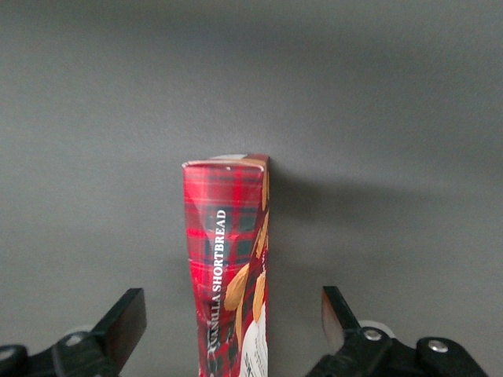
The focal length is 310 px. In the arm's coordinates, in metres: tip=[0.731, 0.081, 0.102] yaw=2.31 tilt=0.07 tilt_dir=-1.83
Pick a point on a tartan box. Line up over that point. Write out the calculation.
Tartan box: pixel (228, 259)
Where the gripper would land: (231, 290)
Offset right in the image ≈ 0.000 m
Offset up in the image ≈ 0.021 m
Image right, in the arm's axes = (cos(yaw), sin(yaw)) = (cos(2.31), sin(2.31)) = (-0.674, 0.739)
Image up, in the arm's axes = (-sin(yaw), cos(yaw)) = (-0.739, -0.674)
Move = offset right × image right + offset up × image up = 0.000 × (-0.674, 0.739) + 0.021 × (-0.739, -0.674) = (-0.016, -0.014) m
New position = tip + move = (0.731, 0.081) + (-0.016, -0.014) = (0.715, 0.067) m
Distance to move = √((-0.016)² + (-0.014)²) = 0.021 m
Lined up before moving (within 0.02 m)? 0.021 ≥ 0.02, so no
